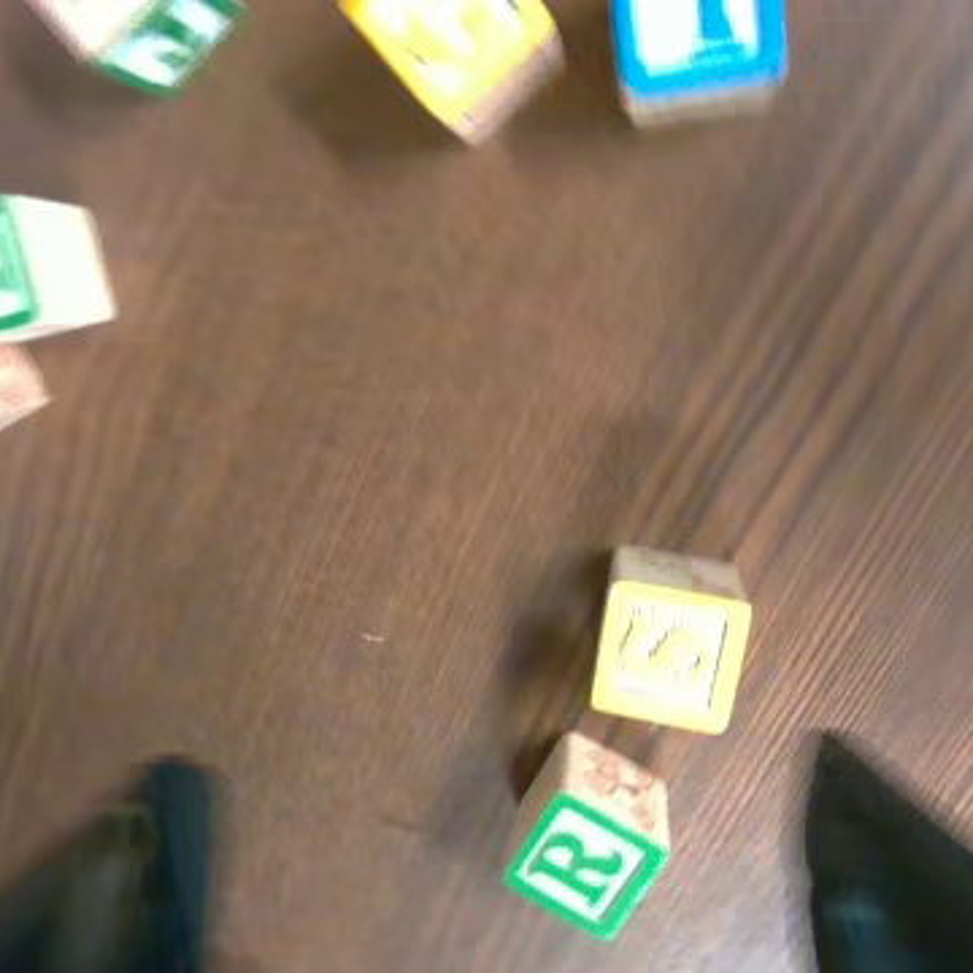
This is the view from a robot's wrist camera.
Which edge of the image, left or right, should be trimmed inward to remove the green-faced cube at (x=4, y=252) while keeping the yellow cube at (x=471, y=50)? Format: JSON Answer: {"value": "left"}
If a detector's box for the yellow cube at (x=471, y=50) landed squarely on the green-faced cube at (x=4, y=252), is the box displaced to the right or left of where it belongs? Format: JSON Answer: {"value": "left"}
